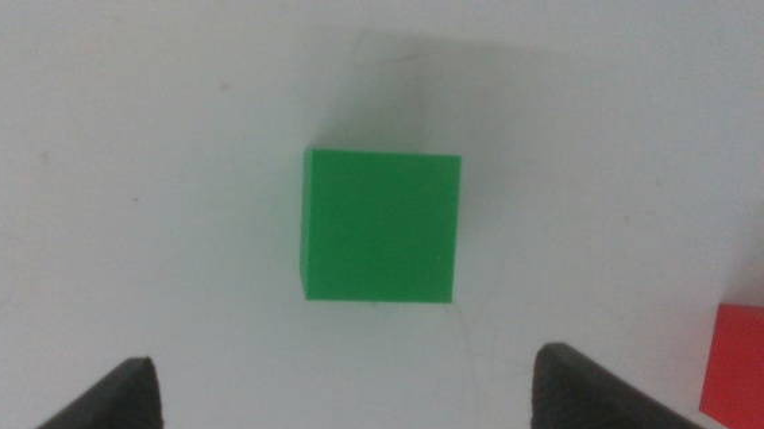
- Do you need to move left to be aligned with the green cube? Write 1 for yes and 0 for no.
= 0
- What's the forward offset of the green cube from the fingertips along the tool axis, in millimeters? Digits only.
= 89
